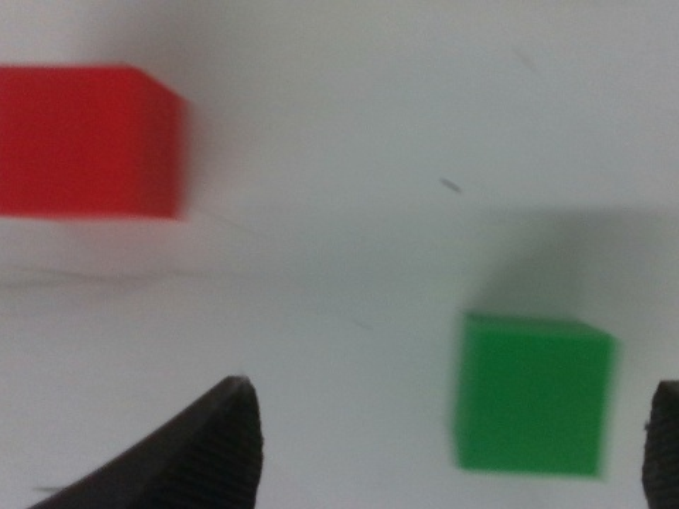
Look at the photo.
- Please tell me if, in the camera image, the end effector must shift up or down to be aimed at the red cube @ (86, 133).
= up
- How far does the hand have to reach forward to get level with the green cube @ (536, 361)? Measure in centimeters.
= 9.1
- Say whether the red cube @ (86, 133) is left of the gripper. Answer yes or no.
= yes
